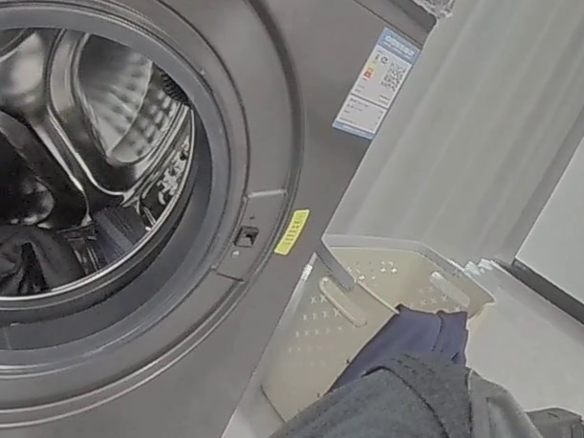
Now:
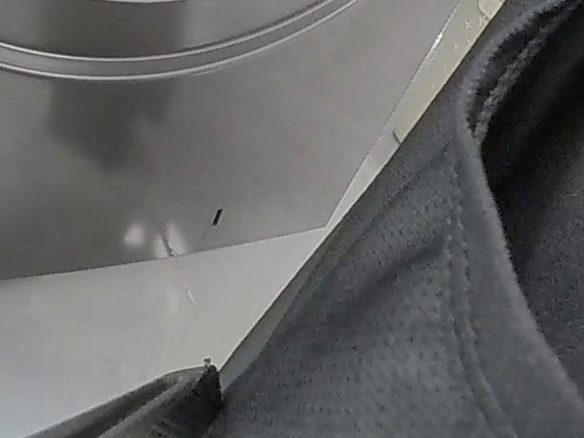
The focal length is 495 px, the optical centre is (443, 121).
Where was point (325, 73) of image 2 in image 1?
[171, 396]
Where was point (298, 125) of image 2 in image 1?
[156, 431]
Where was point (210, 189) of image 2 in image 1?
out of view
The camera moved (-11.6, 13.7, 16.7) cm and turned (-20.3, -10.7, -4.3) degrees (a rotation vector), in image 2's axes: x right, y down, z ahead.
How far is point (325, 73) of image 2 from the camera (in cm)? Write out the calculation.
Same point in image 1: (171, 396)
Lens distortion: too large to triangulate
Estimated depth: about 41.1 cm
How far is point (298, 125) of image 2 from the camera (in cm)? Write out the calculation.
Same point in image 1: (156, 431)
Lens distortion: too large to triangulate
Estimated depth: about 43.5 cm
